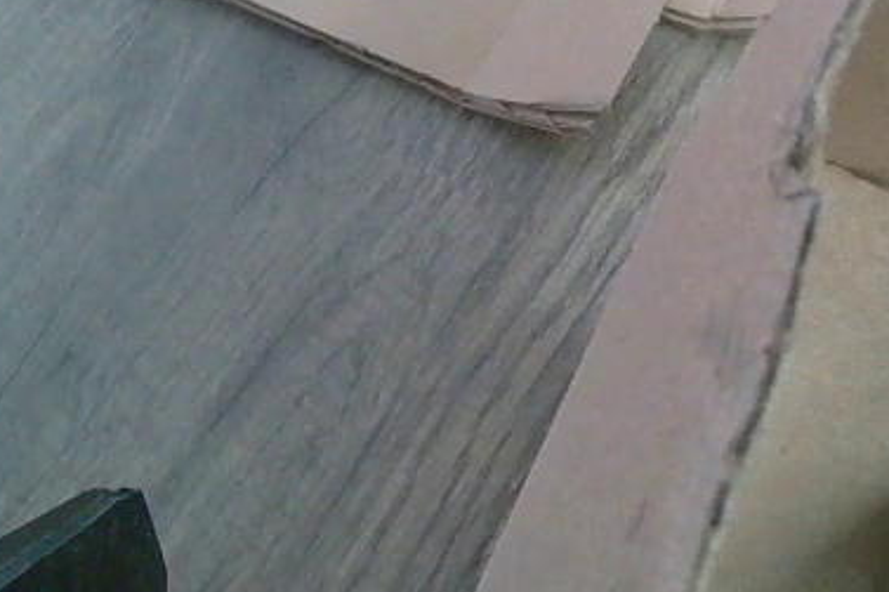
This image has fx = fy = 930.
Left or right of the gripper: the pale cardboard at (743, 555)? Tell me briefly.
The pale cardboard at (743, 555) lies to the gripper's right.

